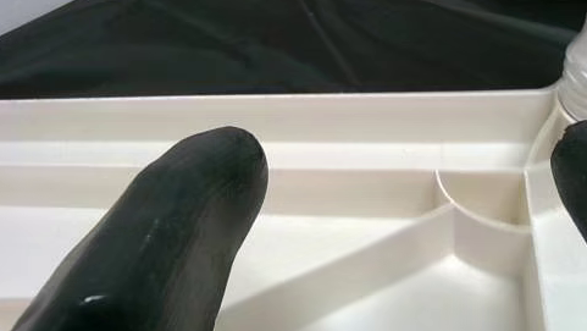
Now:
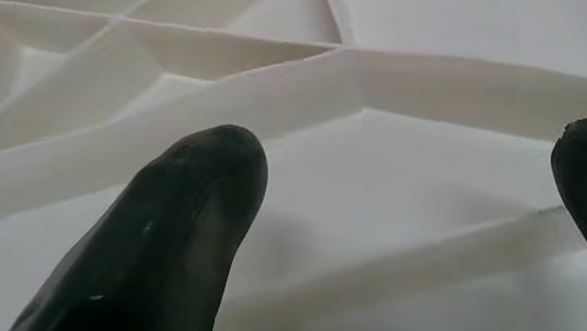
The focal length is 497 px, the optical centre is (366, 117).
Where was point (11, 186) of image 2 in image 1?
out of view
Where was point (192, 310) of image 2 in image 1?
on the gripper
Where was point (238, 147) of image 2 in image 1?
on the gripper
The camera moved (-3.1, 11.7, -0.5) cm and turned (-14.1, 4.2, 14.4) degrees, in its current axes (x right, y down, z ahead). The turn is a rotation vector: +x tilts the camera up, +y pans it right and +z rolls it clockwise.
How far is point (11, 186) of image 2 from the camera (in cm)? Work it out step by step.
Match in image 1: out of view, so can't triangulate
Depth by eye ≈ 14.6 cm
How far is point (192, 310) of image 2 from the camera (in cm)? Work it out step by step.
Match in image 1: it moves with the camera, so can't triangulate
Depth by eye ≈ 6.6 cm
